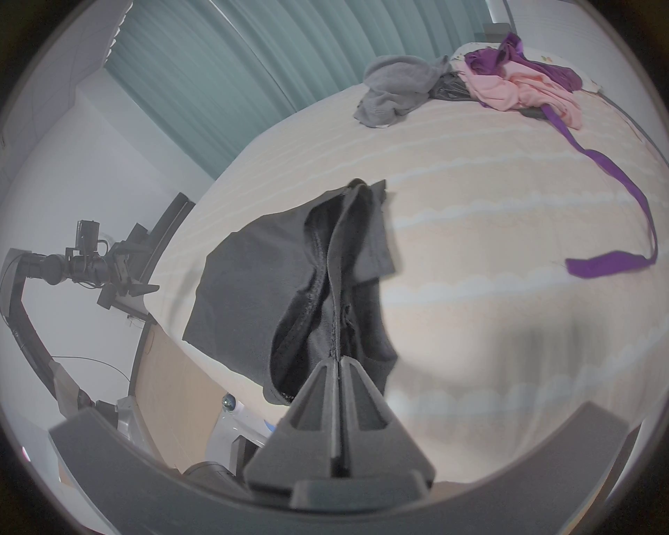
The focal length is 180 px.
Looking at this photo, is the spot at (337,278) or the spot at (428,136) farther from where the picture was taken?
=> the spot at (428,136)
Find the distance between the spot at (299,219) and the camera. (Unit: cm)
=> about 18.5 cm
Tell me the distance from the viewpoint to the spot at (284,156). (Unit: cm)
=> about 45.2 cm
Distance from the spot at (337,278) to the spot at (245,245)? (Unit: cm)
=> about 16.1 cm
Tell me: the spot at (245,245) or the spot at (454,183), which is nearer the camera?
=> the spot at (454,183)
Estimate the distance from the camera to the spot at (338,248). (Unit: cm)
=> about 14.0 cm
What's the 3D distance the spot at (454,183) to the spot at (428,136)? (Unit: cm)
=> about 12.5 cm
